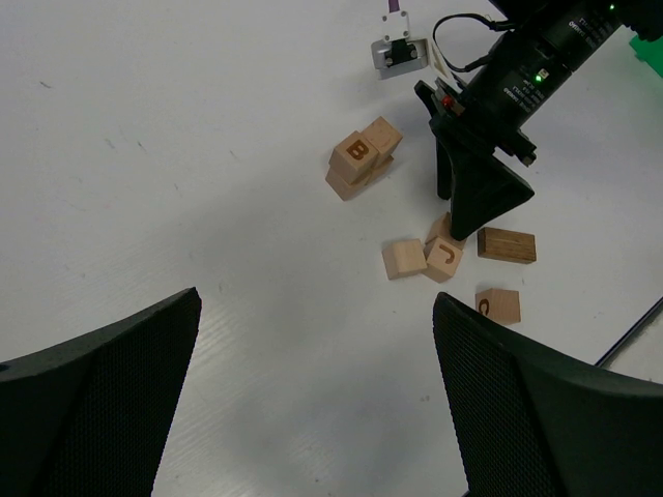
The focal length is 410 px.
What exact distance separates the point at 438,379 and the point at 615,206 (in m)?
0.313

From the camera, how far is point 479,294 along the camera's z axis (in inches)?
15.91

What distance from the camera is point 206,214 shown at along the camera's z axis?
0.382 meters

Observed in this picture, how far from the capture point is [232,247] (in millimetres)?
377

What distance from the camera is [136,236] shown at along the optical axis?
0.363 meters

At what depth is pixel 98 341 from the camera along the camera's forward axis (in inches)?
3.80

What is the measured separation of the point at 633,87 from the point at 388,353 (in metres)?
0.506

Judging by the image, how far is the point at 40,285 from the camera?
0.337m

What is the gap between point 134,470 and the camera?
0.103 m

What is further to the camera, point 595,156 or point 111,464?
point 595,156

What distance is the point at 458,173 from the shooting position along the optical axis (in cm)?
33.0

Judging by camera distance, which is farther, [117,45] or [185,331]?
[117,45]

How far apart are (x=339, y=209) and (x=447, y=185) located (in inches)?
4.52

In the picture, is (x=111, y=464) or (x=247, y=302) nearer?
(x=111, y=464)

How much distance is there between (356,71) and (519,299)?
30.8 cm

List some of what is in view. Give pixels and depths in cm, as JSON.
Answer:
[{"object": "blocks", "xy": [405, 260], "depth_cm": 37.5}, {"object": "small white connector", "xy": [395, 26], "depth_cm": 30.2}]

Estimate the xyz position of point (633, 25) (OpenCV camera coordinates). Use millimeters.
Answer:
(197, -147, 261)

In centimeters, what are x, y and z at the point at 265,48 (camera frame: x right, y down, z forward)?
(-7.2, -22.6, 44.9)
